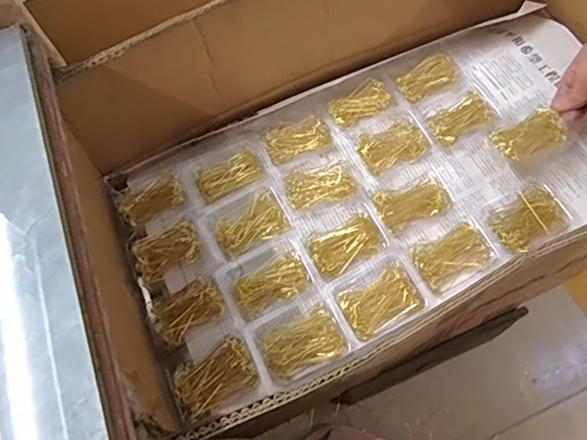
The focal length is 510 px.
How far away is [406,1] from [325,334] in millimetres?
404

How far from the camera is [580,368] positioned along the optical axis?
0.97 meters

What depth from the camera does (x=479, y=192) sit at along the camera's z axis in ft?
1.76

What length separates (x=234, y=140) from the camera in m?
0.60

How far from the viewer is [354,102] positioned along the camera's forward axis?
586mm

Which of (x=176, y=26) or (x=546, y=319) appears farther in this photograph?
(x=546, y=319)

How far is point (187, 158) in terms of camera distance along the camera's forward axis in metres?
0.60

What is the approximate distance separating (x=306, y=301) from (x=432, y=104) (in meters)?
0.28

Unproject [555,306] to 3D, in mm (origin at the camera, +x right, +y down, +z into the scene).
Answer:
(535, 176, 1004)

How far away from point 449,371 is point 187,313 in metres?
0.65

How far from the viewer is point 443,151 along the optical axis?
1.817 feet

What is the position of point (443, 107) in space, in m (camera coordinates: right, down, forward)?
(0.180, -0.135, 0.589)

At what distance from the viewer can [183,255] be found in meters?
0.55

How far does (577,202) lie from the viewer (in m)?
0.51

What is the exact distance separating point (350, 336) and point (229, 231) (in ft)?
0.53

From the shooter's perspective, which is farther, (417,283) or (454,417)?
(454,417)

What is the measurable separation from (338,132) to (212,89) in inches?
6.11

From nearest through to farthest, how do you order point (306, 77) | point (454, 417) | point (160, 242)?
point (160, 242)
point (306, 77)
point (454, 417)

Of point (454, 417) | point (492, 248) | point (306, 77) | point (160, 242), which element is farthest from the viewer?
point (454, 417)

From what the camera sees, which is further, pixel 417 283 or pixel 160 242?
pixel 160 242

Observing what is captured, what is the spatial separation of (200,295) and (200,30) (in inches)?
10.37

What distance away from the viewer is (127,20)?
93.5 centimetres

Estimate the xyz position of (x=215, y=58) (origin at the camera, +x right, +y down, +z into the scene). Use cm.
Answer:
(-8.3, -17.7, 55.5)
